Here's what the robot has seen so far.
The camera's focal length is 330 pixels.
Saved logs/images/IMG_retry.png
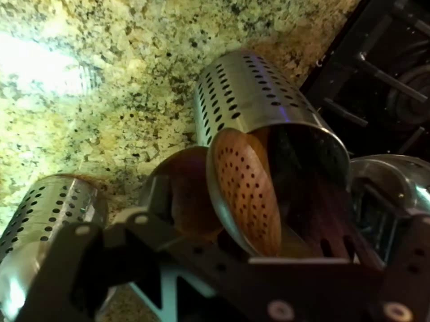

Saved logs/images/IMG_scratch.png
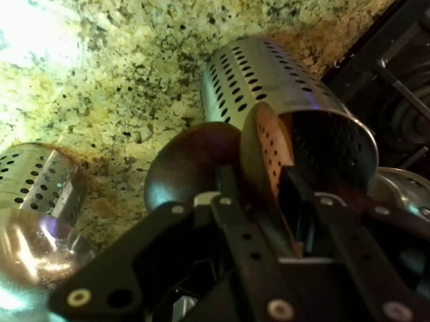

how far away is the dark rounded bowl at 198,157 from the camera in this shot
6.5 inches
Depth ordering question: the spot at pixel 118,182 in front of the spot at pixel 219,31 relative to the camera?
no
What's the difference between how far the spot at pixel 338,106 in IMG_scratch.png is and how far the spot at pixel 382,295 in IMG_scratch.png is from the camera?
5.7 inches
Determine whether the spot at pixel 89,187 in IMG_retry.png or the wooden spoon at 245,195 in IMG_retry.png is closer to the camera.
the wooden spoon at 245,195 in IMG_retry.png
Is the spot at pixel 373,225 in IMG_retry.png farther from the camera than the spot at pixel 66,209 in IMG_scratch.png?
no
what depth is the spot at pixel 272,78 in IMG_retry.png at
12.4 inches
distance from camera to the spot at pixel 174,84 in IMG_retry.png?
15.9 inches
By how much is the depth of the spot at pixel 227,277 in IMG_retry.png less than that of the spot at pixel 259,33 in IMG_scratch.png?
11.1 inches
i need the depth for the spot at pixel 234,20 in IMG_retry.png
14.6 inches
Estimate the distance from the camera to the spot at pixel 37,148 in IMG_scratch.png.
15.5 inches
